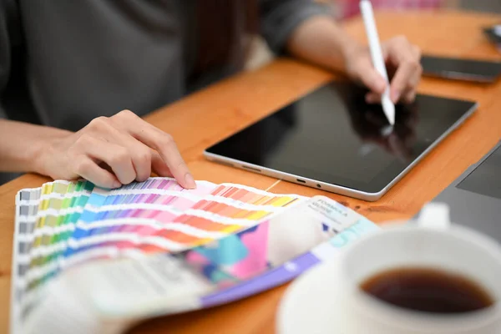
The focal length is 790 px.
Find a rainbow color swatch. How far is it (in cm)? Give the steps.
Pixel: (123, 225)
Opposite edges: (15, 245), (303, 198)
Size in pixels = sqrt((303 - 15)^2 + (245 - 198)^2) = 292 px
Physical size ≈ 23.6 cm
Distance from the camera = focal length * physical size / size in pixels = 790 * 23.6 / 292 = 63.8 cm
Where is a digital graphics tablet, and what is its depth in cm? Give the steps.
Pixel: (341, 141)
Opposite edges: (206, 156), (474, 108)
Size in pixels = sqrt((474 - 206)^2 + (156 - 108)^2) = 272 px
Physical size ≈ 27.2 cm
Distance from the camera = focal length * physical size / size in pixels = 790 * 27.2 / 272 = 79.0 cm
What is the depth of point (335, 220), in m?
0.64
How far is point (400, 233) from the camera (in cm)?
51.6
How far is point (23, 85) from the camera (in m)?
0.96
